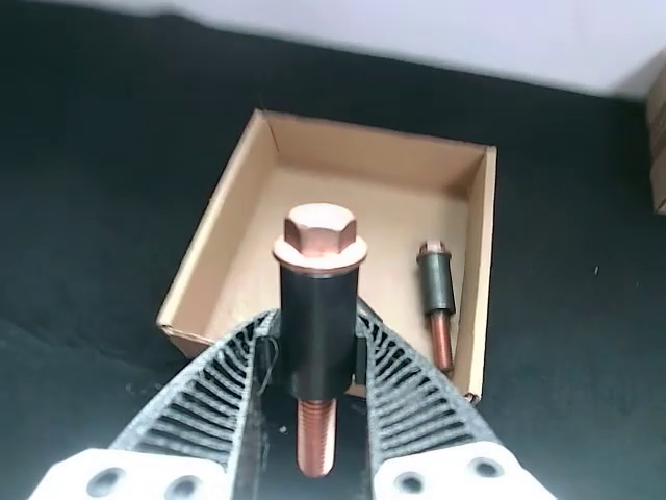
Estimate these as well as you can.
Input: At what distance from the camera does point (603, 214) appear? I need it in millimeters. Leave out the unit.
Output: 314
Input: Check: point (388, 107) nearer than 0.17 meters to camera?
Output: Nope.
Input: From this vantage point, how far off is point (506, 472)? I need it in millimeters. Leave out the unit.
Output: 75
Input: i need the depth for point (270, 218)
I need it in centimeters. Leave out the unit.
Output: 31
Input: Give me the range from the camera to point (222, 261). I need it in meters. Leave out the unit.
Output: 0.28
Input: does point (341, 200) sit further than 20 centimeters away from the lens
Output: Yep.
